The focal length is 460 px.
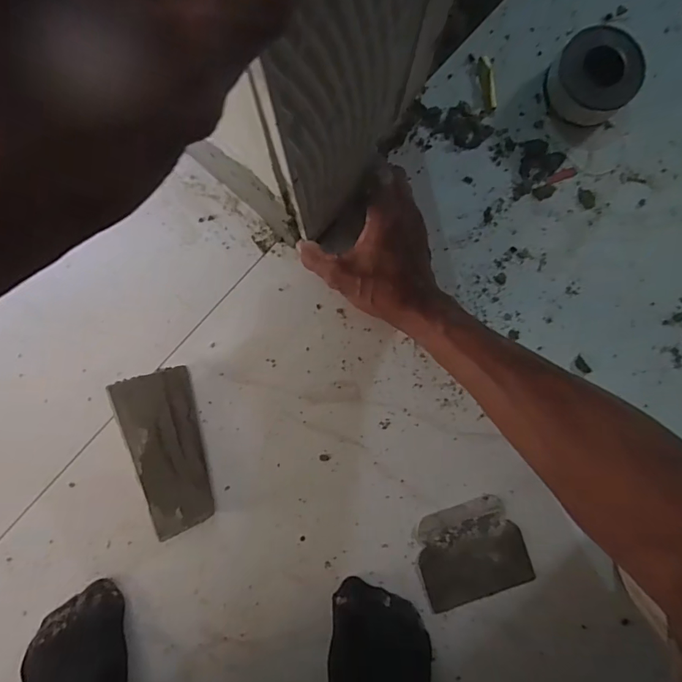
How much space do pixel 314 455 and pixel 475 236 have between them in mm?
286

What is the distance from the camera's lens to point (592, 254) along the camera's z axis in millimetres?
491

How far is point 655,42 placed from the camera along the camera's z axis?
502mm

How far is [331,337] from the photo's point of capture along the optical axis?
1.594ft

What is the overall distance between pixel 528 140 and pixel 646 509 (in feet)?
1.263

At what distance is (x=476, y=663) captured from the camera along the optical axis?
1.604 feet

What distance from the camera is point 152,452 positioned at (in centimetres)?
43.6

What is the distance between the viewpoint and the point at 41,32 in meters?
0.088

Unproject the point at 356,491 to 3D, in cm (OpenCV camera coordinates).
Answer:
(1.6, 15.7, 48.6)

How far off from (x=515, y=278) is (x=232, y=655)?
0.490 m

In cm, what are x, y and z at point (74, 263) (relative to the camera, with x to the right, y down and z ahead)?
(-27.3, -7.9, 47.5)

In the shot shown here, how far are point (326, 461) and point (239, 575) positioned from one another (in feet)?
0.481

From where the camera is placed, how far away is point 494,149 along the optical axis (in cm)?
49.5

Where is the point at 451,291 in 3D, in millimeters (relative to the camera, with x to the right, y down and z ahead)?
(117, -53, 490)

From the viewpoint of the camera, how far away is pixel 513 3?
0.503 meters

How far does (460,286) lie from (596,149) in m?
0.211

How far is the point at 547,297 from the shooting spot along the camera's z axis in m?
0.491

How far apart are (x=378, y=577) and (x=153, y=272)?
1.291 feet
